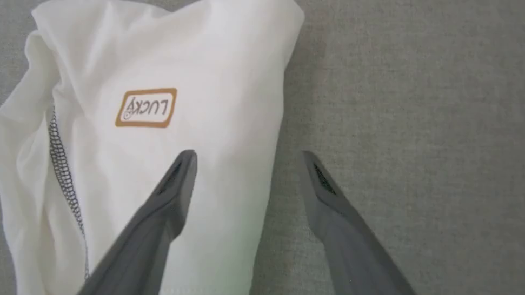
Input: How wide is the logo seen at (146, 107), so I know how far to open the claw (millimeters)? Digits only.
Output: 21
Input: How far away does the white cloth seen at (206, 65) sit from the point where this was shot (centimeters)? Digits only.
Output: 14.1
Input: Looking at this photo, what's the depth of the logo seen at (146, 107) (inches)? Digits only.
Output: 5.9
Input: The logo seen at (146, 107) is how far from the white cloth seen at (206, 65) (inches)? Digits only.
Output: 1.7
